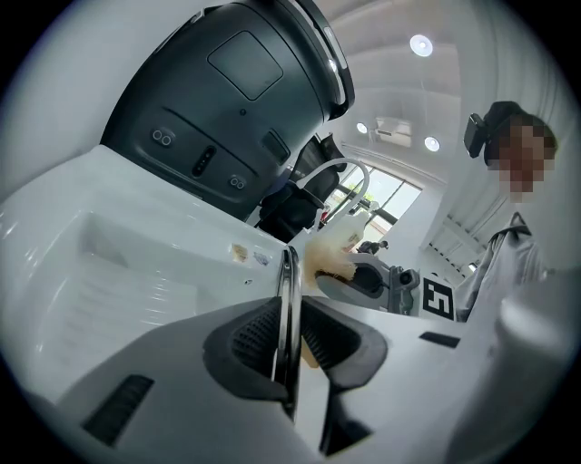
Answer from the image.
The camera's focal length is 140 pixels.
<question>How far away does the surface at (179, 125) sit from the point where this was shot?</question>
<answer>It's 206 mm away.</answer>
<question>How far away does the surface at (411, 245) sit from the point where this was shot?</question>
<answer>It's 3430 mm away.</answer>
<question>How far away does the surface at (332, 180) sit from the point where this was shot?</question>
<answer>It's 1100 mm away.</answer>
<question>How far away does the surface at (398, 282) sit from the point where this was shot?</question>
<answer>It's 151 mm away.</answer>
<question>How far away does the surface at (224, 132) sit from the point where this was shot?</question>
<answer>It's 273 mm away.</answer>
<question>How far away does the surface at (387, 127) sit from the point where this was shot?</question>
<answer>It's 3512 mm away.</answer>
